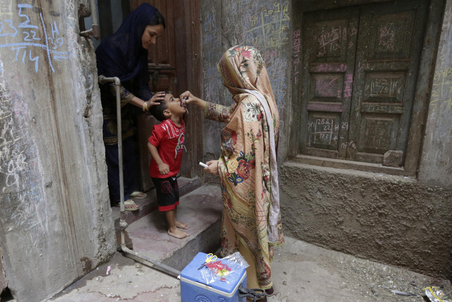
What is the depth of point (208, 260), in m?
1.701
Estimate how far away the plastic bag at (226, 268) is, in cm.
161.6
